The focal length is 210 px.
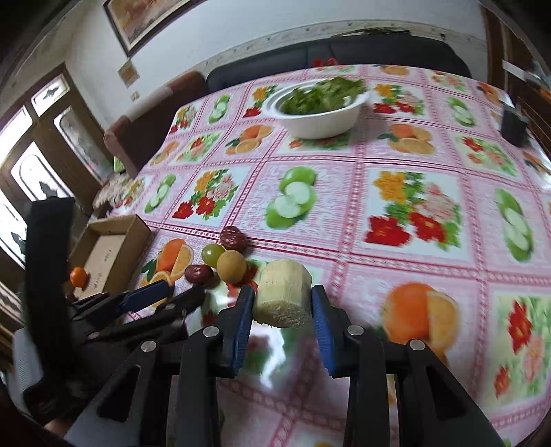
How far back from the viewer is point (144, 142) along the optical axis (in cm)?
109.0

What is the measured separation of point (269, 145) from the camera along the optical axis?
11.52 inches

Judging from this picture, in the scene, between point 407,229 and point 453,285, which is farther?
point 407,229

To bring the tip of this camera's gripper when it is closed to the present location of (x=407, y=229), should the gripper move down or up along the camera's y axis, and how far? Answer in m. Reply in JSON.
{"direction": "up", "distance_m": 0.043}

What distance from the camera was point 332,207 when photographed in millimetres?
194

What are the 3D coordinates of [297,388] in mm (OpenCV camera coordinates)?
(11, 101, 115)

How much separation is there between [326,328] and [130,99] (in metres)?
2.96

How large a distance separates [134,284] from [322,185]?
25.5 cm

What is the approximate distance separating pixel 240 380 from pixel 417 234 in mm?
180

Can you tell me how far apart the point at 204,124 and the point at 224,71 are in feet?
4.16

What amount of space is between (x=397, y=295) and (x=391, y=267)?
0.075 feet

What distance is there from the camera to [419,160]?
0.19 metres

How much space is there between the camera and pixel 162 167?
1.241 feet

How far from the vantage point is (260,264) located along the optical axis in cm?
18.3

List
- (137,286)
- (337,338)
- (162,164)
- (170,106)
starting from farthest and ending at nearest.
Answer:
(170,106)
(162,164)
(137,286)
(337,338)

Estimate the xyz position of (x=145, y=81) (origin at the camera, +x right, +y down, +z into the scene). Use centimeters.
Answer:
(-146.0, -166.6, 145.4)

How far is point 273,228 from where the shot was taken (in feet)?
0.66

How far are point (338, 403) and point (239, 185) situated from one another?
0.25 metres

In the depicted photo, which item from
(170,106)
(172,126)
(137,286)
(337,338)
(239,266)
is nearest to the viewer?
(337,338)

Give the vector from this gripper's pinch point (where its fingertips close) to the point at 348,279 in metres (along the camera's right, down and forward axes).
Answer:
(0.049, -0.005, 0.022)

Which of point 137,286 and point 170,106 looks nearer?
point 137,286

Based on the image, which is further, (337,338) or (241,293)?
(241,293)

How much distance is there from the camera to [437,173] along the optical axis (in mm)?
175

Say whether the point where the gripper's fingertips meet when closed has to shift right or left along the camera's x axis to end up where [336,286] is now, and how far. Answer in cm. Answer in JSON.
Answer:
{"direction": "right", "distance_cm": 4.0}

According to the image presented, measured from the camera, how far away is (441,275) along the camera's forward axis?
126mm

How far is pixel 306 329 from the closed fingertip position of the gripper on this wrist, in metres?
0.04

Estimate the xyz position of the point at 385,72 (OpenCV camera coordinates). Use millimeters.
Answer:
(204, -323, 284)
